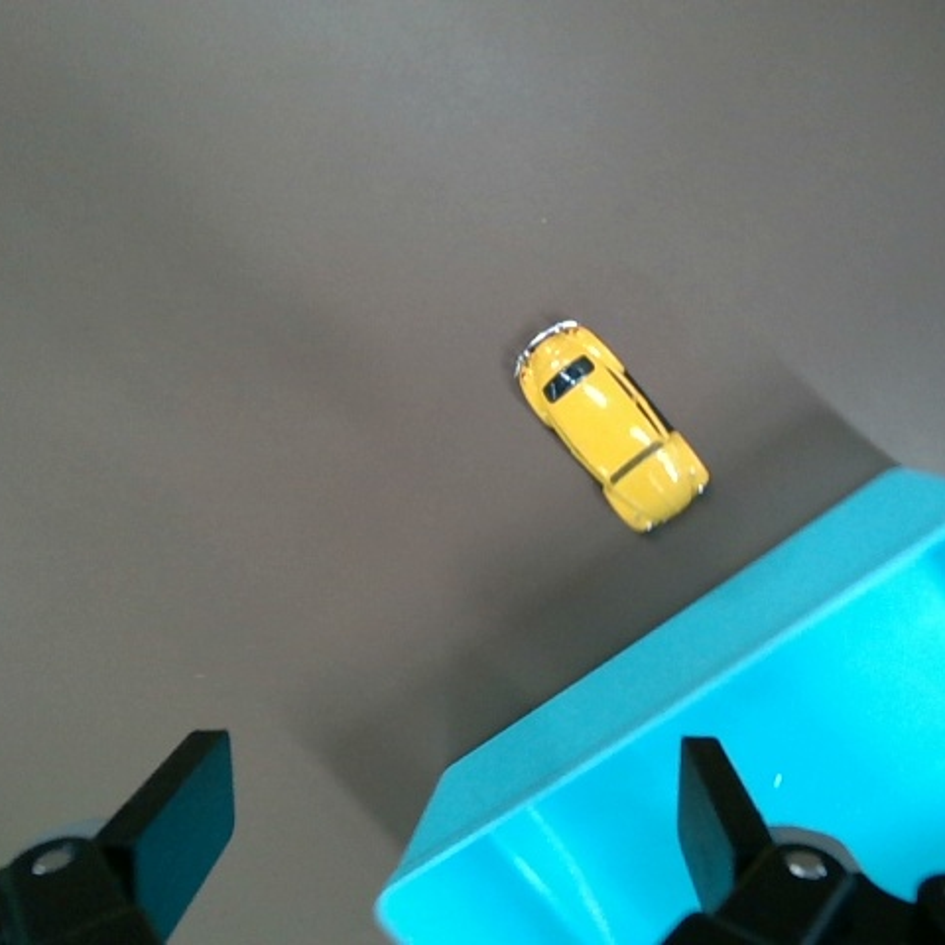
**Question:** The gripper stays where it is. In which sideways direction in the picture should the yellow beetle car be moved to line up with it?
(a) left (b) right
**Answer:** a

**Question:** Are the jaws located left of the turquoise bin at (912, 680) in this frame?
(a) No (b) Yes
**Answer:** b

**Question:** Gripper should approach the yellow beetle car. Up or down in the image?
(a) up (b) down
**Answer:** a

